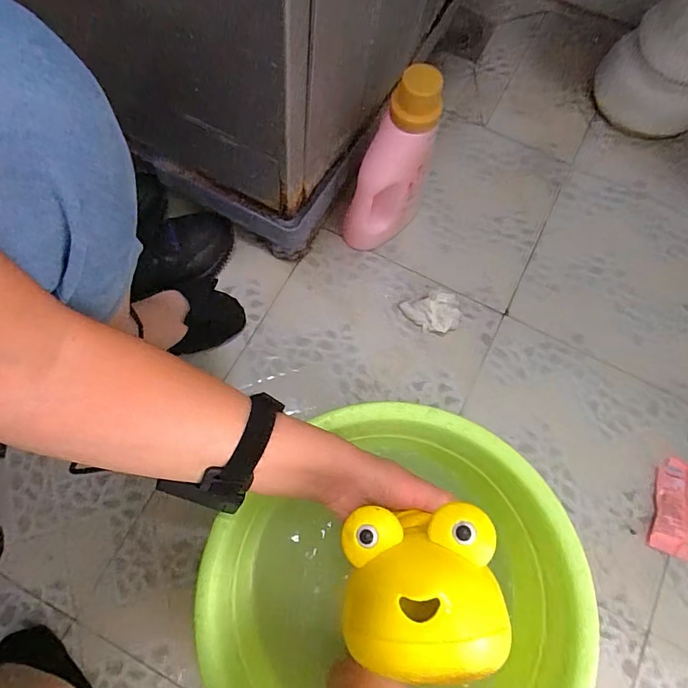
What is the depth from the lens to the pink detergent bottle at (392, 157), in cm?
59.8
